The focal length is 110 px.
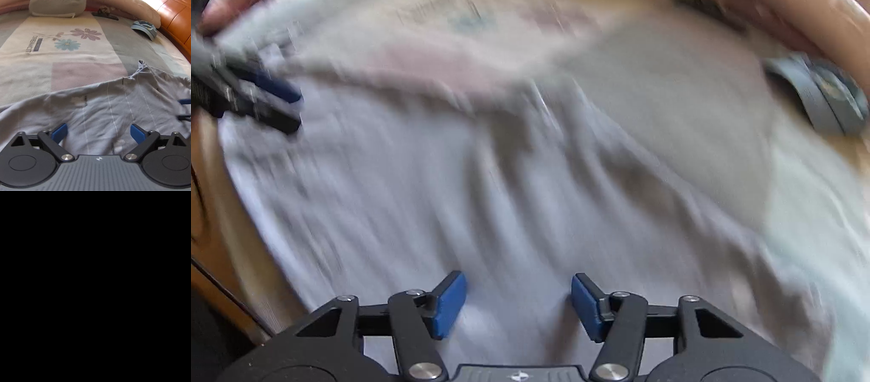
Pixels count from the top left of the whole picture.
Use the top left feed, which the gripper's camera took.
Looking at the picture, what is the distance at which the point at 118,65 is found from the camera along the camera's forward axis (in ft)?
0.87

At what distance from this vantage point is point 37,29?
29.3 cm

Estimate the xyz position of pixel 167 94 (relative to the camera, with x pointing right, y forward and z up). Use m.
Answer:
(0.192, 0.248, 0.004)

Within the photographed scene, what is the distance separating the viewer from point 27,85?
16.9 cm

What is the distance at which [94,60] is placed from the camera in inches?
9.95

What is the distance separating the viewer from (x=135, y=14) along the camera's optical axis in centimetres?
65.2

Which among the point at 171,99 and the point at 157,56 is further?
the point at 157,56

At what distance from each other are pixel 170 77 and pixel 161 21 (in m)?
0.97

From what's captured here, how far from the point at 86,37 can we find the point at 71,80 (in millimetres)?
197

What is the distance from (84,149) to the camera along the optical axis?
135 mm

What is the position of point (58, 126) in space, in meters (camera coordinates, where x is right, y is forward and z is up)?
(-0.045, 0.124, -0.037)

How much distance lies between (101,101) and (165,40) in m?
0.85

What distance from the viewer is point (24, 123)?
0.430 ft

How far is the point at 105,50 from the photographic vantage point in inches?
11.56

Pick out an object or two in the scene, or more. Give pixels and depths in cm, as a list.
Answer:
- unpinned grey garment (100, 106): 17.8 cm
- bed (19, 66): 18.9 cm

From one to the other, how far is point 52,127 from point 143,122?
15.3 cm

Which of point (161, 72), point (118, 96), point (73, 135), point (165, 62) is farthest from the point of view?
point (165, 62)

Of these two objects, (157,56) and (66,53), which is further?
(157,56)
